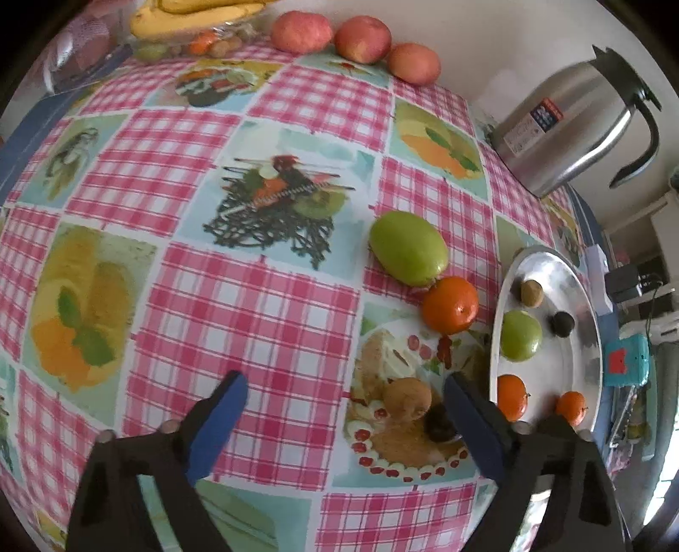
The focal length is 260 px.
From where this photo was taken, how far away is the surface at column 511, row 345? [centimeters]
About 15.2 cm.
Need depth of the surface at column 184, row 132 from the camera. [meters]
About 0.151 m.
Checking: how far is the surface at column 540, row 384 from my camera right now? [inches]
About 7.5 in.
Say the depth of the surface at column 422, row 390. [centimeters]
About 13.1 cm.
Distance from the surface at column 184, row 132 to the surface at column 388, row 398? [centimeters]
About 24.6 cm.
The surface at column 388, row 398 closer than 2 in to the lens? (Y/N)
N.
